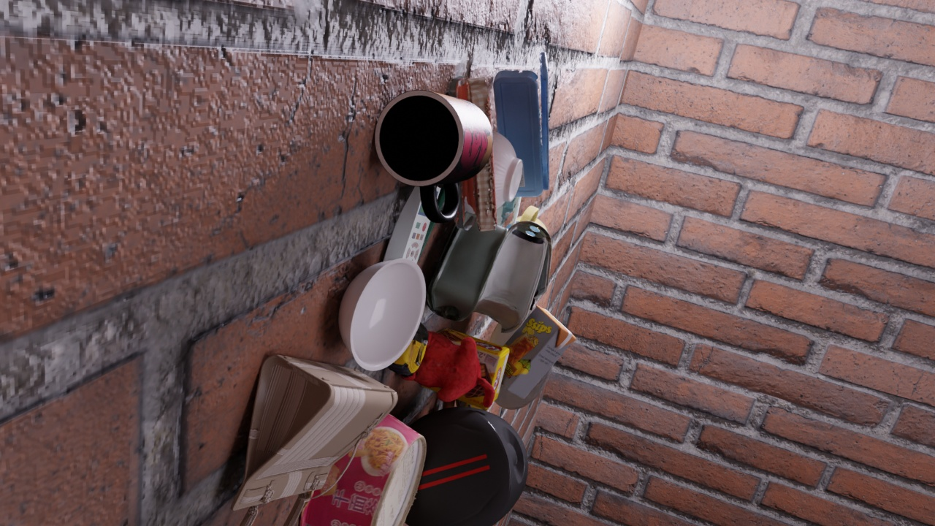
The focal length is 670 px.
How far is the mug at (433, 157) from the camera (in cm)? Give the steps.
Opposite edges: (433, 92), (433, 222)
Physical size ≈ 12.1 cm
Size in the image = 222 − 92 = 130 px
Depth = focal length × physical size / size in the image = 670 × 12.1 / 130 = 62.4 cm
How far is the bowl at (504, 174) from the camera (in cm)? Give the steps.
Opposite edges: (494, 131), (503, 204)
Physical size ≈ 9.9 cm
Size in the image = √((503 − 494)² + (204 − 131)²) = 74 px
Depth = focal length × physical size / size in the image = 670 × 9.9 / 74 = 89.6 cm
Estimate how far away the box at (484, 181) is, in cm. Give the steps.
Opposite edges: (478, 78), (480, 230)
Physical size ≈ 17.7 cm
Size in the image = √((480 − 478)² + (230 − 78)²) = 152 px
Depth = focal length × physical size / size in the image = 670 × 17.7 / 152 = 78.0 cm
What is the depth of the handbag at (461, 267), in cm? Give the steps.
Opposite edges: (479, 230), (443, 317)
Physical size ≈ 12.4 cm
Size in the image = √((479 − 443)² + (317 − 230)²) = 94 px
Depth = focal length × physical size / size in the image = 670 × 12.4 / 94 = 88.4 cm
